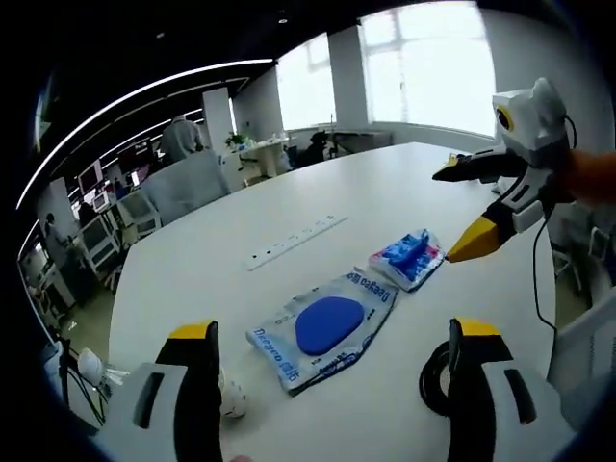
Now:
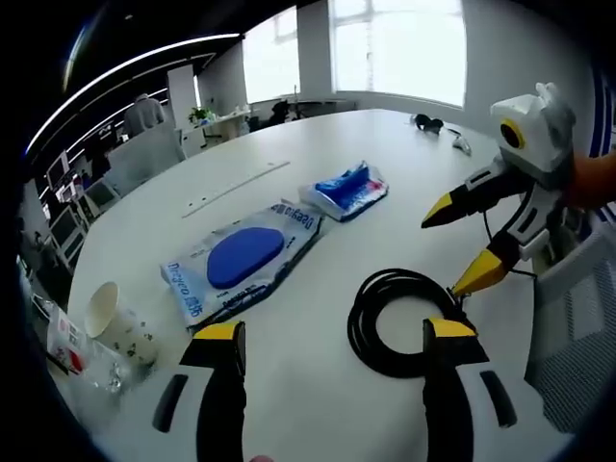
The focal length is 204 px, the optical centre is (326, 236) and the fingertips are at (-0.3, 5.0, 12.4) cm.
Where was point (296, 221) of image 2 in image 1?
[373, 294]
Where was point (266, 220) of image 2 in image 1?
[343, 290]
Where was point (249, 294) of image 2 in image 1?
[341, 361]
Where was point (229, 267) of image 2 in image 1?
[318, 335]
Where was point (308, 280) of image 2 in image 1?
[388, 348]
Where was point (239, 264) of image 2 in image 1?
[327, 333]
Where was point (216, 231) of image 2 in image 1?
[296, 297]
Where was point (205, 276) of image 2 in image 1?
[295, 343]
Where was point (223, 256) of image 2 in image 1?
[310, 324]
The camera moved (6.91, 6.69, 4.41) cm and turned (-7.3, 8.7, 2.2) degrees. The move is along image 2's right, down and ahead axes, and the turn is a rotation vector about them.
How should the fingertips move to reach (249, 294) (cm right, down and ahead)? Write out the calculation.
In image 1: (341, 361)
Lens distortion: too large to triangulate
Estimated depth: about 19.5 cm
Right of the camera: about -8.0 cm
Down from the camera: about 5.9 cm
From the fingertips = (right, down, depth) - fingertips = (-8.0, 5.9, 19.5) - (-0.3, 5.0, 12.4) = (-7.7, 0.9, 7.1) cm
If I closed now, would that point be between the fingertips? no
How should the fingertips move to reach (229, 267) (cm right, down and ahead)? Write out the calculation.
In image 1: (318, 335)
Lens distortion: too large to triangulate
Estimated depth: about 21.7 cm
Right of the camera: about -11.3 cm
Down from the camera: about 3.5 cm
From the fingertips = (right, down, depth) - fingertips = (-11.3, 3.5, 21.7) - (-0.3, 5.0, 12.4) = (-11.0, -1.5, 9.3) cm
If I closed now, would that point be between the fingertips? no
